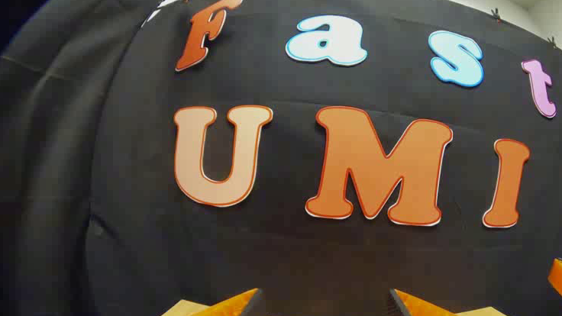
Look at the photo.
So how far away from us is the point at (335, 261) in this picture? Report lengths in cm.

~59.7 cm.

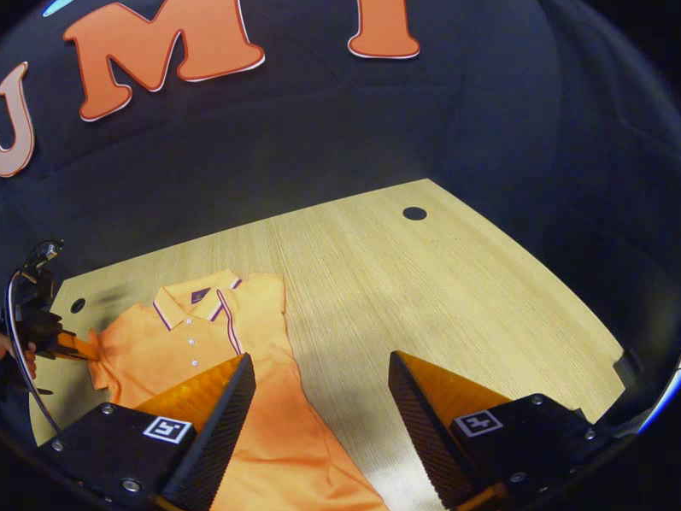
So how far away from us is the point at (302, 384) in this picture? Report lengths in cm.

~30.9 cm.

